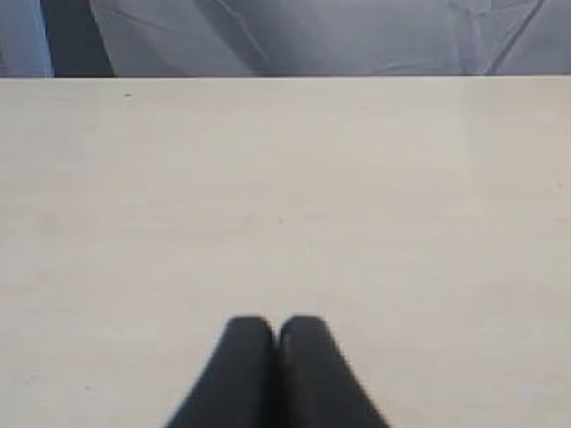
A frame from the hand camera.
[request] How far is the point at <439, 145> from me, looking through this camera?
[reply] About 59.1 centimeters from the camera.
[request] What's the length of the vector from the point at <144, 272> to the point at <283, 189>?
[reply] roughly 11.2 centimeters
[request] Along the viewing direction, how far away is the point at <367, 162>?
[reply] It's roughly 57.5 centimeters from the lens.
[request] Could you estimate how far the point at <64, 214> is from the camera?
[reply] Looks like 53.3 centimeters.
